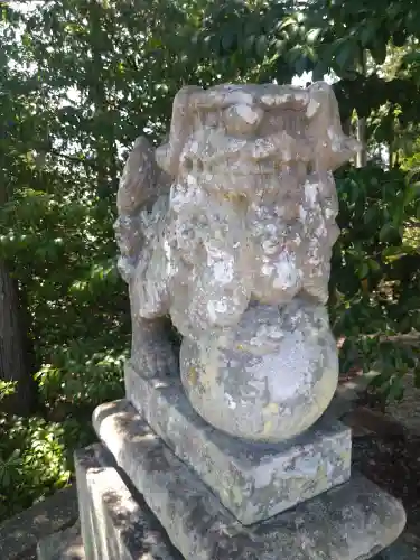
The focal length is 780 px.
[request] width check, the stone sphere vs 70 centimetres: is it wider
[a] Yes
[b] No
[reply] b
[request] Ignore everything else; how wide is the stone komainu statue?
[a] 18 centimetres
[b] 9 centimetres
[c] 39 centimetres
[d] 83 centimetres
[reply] c
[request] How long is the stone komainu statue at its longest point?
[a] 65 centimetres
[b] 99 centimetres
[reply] a
